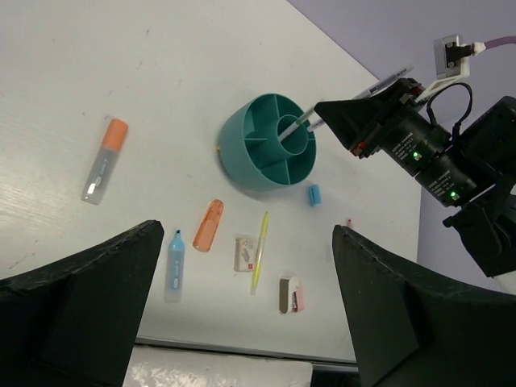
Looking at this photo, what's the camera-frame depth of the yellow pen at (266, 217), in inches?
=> 22.5 inches
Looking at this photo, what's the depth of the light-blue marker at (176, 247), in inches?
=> 18.1 inches
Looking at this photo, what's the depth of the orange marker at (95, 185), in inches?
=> 16.3 inches
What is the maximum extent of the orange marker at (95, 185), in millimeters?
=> 118 millimeters
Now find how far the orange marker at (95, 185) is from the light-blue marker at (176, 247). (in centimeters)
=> 13.7 centimeters
